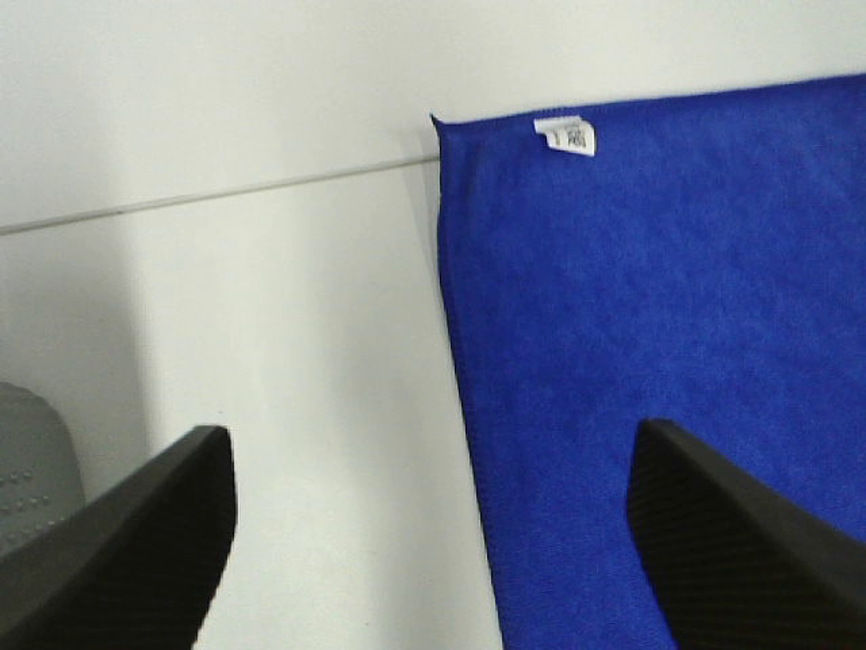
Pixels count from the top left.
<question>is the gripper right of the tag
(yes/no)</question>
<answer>no</answer>
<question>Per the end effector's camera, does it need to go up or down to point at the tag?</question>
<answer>up</answer>
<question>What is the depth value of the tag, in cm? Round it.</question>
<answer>about 36 cm</answer>
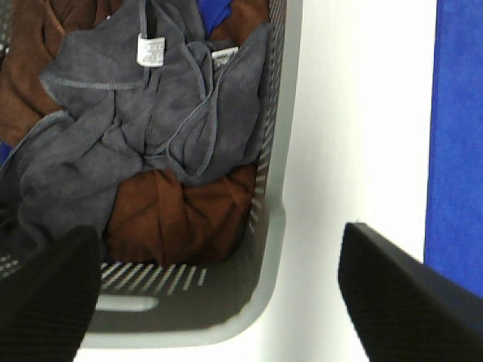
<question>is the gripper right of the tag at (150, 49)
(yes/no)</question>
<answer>yes</answer>
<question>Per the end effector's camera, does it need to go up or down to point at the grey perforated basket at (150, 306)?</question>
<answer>down</answer>
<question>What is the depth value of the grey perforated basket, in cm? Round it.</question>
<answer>about 27 cm</answer>
